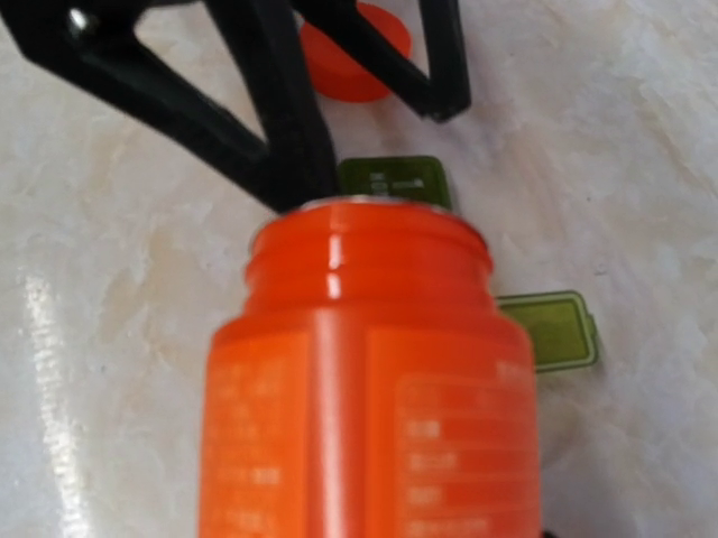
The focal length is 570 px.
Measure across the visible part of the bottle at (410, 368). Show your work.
Physical size ≈ 4.6 cm
Edges: (208, 368), (533, 368)
Size in pixels = 533 − 208 = 325 px
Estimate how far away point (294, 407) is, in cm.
6.6
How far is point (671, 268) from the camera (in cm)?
23.4
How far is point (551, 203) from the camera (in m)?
0.242
